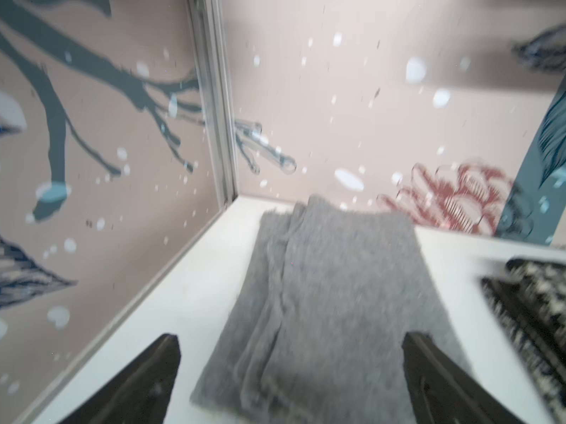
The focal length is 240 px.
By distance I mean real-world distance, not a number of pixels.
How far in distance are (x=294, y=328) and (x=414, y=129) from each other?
1.205 feet

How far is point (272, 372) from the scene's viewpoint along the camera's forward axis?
180 millimetres

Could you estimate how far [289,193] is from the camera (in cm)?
51.5

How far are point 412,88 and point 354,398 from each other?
1.340 ft

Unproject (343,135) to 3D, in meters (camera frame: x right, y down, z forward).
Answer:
(0.113, -0.134, 0.434)

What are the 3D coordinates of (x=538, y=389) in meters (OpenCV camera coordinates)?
(0.245, 0.159, 0.219)

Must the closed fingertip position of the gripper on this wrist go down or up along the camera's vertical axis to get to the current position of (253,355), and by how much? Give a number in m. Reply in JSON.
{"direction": "down", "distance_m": 0.063}

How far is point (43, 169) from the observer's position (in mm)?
248

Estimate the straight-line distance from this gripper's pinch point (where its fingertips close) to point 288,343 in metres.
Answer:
0.12

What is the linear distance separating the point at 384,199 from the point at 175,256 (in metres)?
0.40

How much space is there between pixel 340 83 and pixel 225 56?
21.2 cm

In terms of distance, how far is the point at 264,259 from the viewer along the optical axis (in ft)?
1.06

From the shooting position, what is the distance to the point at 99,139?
29.0 cm

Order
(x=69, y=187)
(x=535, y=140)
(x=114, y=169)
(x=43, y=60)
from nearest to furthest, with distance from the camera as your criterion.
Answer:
(x=43, y=60) → (x=69, y=187) → (x=114, y=169) → (x=535, y=140)

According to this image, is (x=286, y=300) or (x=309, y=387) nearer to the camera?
(x=309, y=387)

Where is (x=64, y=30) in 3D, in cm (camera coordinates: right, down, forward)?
(-21.9, -17.2, 24.3)

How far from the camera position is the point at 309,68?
40.4 centimetres

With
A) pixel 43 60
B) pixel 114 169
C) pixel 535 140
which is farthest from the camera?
pixel 535 140

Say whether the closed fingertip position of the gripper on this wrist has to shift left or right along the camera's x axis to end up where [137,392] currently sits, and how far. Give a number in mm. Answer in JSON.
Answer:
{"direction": "left", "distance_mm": 47}

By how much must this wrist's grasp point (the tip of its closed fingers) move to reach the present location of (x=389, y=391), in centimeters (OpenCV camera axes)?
(8.1, 8.4, 9.1)

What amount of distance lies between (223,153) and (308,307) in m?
0.35

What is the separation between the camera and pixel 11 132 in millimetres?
222

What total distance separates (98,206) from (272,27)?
1.192 ft

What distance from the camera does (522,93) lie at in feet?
1.12

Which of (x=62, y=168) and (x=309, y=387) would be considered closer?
(x=309, y=387)

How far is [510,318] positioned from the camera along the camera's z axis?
10.47 inches

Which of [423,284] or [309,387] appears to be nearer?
[309,387]
